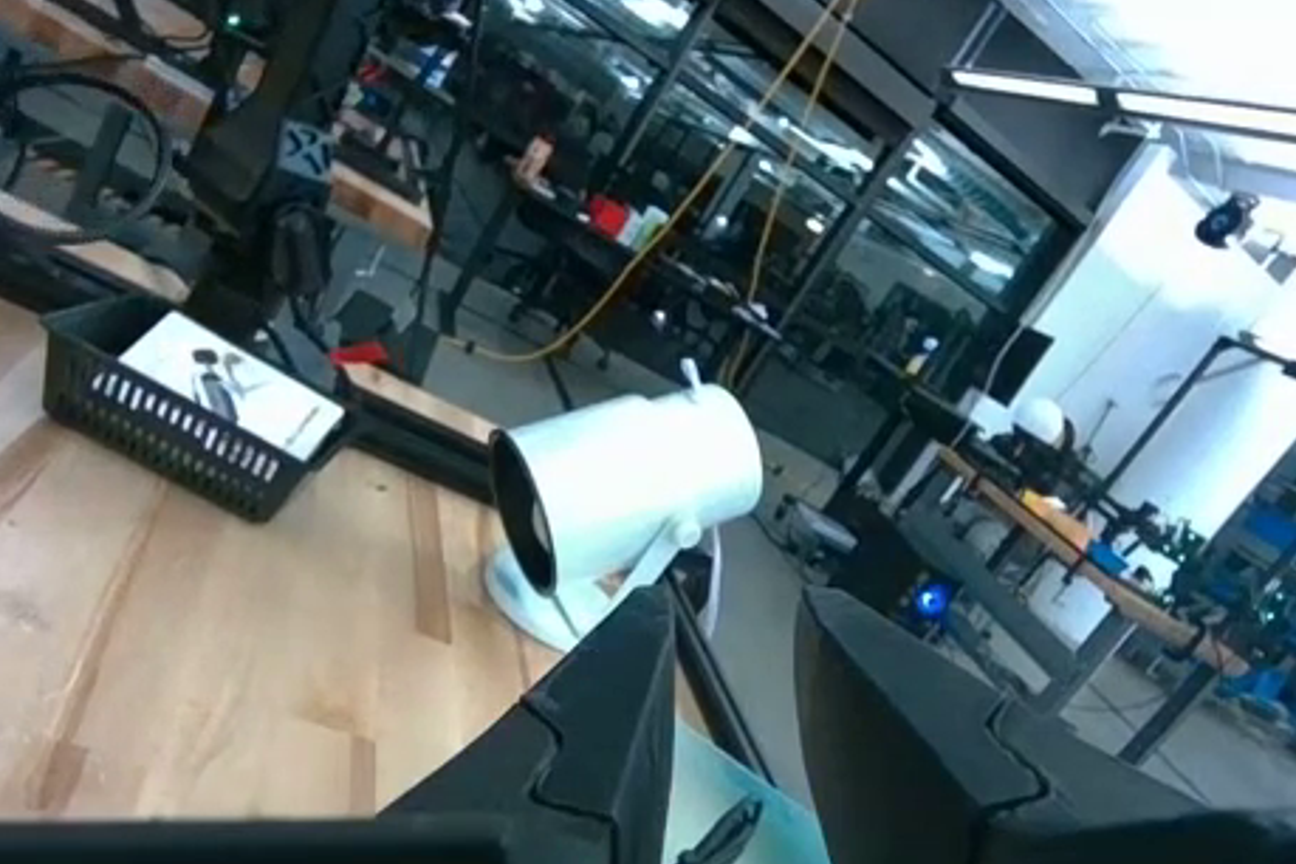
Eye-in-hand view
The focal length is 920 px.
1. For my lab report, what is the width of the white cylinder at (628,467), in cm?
Approximately 9.0cm.
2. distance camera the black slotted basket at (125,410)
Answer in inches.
Approximately 18.6in.
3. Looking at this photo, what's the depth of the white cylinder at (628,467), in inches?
Approximately 21.6in.
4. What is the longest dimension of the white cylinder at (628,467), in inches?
Approximately 6.6in.
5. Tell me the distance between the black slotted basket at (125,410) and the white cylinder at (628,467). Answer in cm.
Approximately 26.9cm.
